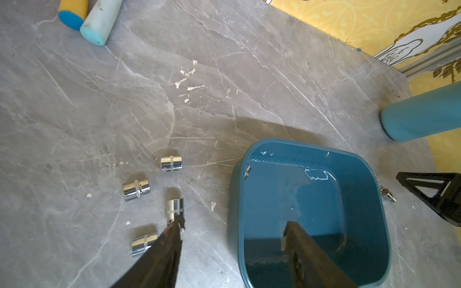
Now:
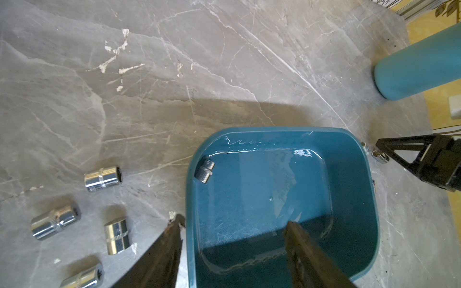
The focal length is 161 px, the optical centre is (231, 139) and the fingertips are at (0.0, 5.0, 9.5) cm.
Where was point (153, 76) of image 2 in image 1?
[210, 95]
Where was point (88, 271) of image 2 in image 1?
[152, 234]
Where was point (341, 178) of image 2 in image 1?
[354, 200]
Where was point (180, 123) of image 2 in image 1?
[225, 133]
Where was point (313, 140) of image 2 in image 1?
[330, 162]
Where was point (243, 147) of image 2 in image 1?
[272, 160]
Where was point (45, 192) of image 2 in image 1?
[128, 167]
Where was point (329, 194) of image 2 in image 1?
[342, 214]
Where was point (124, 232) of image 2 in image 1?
[180, 208]
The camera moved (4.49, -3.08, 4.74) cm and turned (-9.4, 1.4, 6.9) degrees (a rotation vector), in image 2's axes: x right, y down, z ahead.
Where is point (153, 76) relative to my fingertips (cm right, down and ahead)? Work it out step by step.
In image 1: (210, 95)
Lens distortion: small
With the camera's turn undone = (210, 95) rotated by (9.4, -1.4, -6.9) degrees = (197, 68)
Disparity in x = 197 - 153 = 44 px
Pixels from centre = 197 - 231 = -34 px
Depth = (focal length * move right - pixels from centre * move ahead) / disparity = (161 * 4.49 - (-34) * 4.74) / 44 = (722.89 - (-161.16)) / 44 = 884.05 / 44 = 20.1 cm
Right of the camera ≈ -9.7 cm
Down from the camera ≈ -7.4 cm
Offset = (right, down, depth) - fingertips = (-9.7, -7.4, 20.1) - (0.0, 5.0, 9.5) = (-9.7, -12.4, 10.6) cm
Between the fingers? no
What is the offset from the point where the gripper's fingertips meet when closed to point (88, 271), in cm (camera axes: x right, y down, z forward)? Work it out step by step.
In image 1: (152, 234)
Lens distortion: small
With the camera's turn undone = (152, 234) rotated by (9.4, -1.4, -6.9) degrees = (163, 210)
Disparity in x = 163 - 88 = 75 px
Pixels from centre = 163 - 231 = -68 px
Depth = (focal length * move right - pixels from centre * move ahead) / disparity = (161 * 4.49 - (-68) * 4.74) / 75 = (722.89 - (-322.32)) / 75 = 1045.21 / 75 = 13.9 cm
Right of the camera ≈ -12.4 cm
Down from the camera ≈ 10.7 cm
Offset = (right, down, depth) - fingertips = (-12.4, 10.7, 13.9) - (0.0, 5.0, 9.5) = (-12.4, 5.7, 4.4) cm
Between the fingers? no
